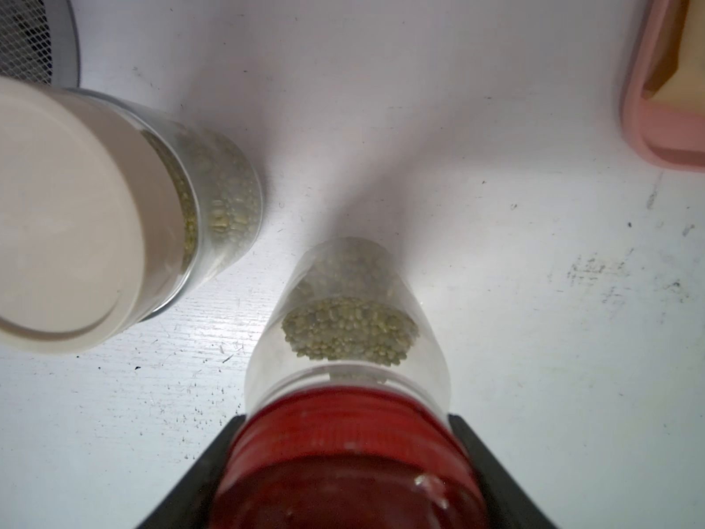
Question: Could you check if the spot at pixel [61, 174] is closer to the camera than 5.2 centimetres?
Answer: No

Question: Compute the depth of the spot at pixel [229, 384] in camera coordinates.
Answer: 23.5 centimetres

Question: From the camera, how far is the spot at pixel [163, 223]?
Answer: 9.4 centimetres

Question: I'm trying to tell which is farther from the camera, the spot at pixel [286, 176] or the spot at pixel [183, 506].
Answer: The spot at pixel [286, 176]

